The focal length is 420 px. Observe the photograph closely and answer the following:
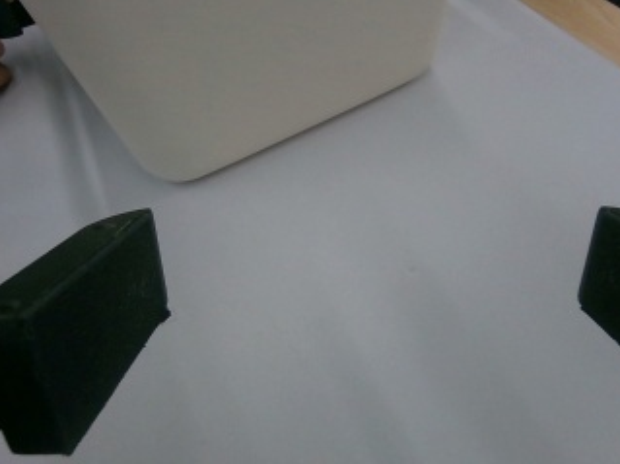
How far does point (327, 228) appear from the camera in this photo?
0.273 meters

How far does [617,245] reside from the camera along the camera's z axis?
3.00 inches

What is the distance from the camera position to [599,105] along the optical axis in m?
0.303

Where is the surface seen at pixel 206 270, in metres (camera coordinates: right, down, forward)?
(-0.063, 0.024, 0.267)

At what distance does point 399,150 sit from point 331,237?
0.283 ft

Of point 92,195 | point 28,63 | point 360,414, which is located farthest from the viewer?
point 28,63

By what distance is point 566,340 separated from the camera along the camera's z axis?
21.8 centimetres

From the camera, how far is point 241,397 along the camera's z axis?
0.224 metres

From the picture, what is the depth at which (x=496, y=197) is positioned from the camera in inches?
10.65

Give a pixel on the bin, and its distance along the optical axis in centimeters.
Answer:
[240,76], 24.8 centimeters

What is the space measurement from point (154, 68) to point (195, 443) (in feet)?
0.628

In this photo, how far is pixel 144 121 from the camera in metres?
0.250

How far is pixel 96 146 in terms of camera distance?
338 millimetres

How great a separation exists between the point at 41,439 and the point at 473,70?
0.361 metres

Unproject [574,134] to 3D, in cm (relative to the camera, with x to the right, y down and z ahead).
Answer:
(19.2, -7.0, 29.1)

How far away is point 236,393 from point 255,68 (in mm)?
182

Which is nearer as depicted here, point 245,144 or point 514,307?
point 514,307

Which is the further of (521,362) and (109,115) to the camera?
(109,115)
